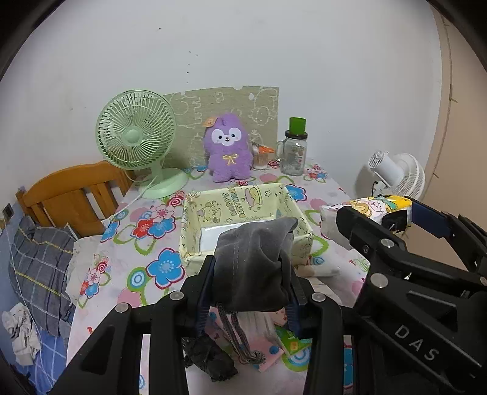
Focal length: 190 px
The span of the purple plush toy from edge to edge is fourteen centimetres.
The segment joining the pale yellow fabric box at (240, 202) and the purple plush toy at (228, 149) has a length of twenty-three centimetres.
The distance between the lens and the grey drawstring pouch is eight centimetres.
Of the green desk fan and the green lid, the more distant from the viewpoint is the green lid.
